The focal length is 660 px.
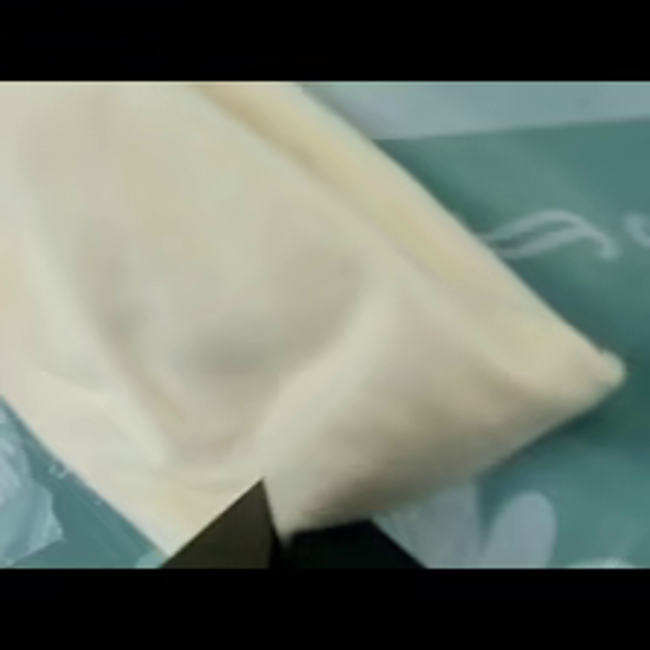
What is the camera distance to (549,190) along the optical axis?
0.133 m
